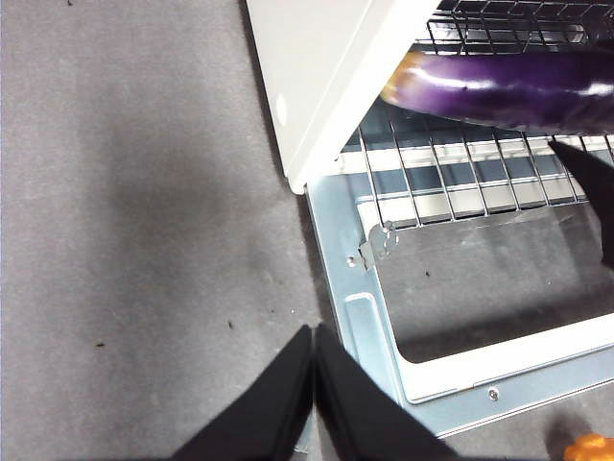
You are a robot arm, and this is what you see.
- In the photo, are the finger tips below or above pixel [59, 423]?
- above
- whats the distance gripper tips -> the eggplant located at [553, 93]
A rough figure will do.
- 230 mm
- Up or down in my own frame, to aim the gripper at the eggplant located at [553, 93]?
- up
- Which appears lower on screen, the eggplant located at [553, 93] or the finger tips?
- the finger tips
